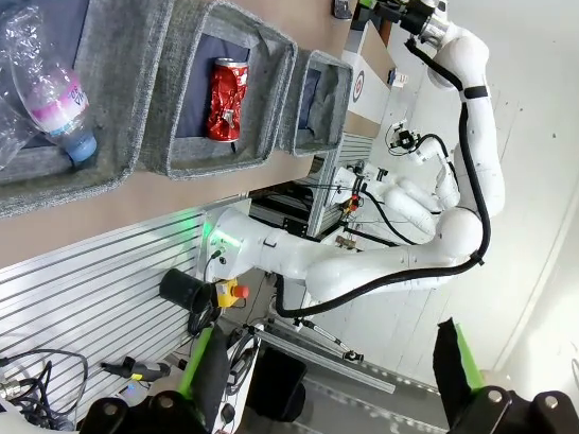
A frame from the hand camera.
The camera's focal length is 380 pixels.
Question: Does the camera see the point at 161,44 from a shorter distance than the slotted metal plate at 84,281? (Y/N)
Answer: Y.

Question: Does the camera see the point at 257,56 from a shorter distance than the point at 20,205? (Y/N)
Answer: N.

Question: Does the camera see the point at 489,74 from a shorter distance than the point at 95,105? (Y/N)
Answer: N.

